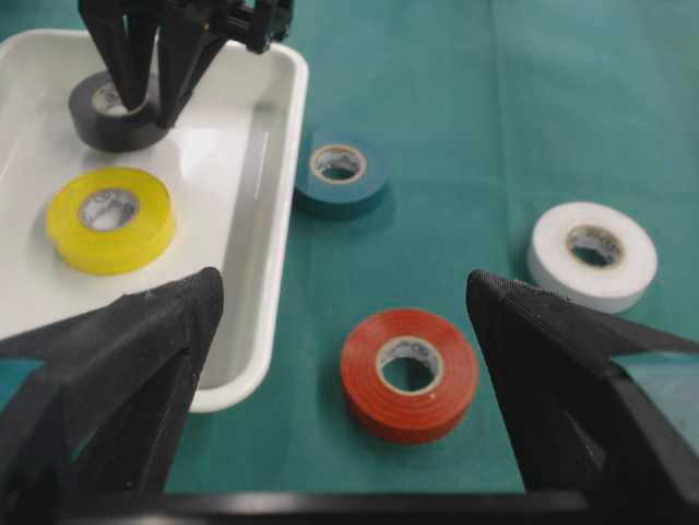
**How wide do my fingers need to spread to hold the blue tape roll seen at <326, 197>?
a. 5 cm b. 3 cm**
a. 5 cm

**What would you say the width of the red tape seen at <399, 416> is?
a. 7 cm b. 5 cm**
a. 7 cm

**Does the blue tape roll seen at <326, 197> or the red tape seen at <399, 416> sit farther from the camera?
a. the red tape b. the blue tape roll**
b. the blue tape roll

